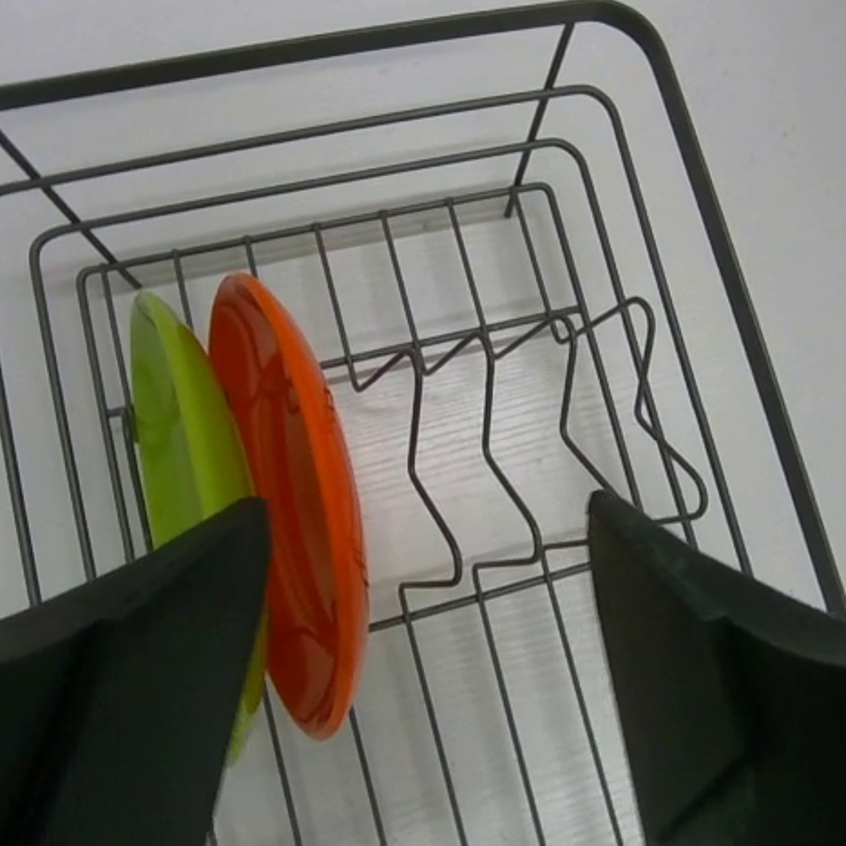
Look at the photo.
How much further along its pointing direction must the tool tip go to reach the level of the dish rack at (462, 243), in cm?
20 centimetres

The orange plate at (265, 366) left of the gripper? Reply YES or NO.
YES

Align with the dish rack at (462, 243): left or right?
Right

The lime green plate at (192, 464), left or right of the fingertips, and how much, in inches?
Left 2 inches

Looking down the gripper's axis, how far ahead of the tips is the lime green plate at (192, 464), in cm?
2 centimetres

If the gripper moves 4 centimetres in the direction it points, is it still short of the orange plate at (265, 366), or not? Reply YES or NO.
YES

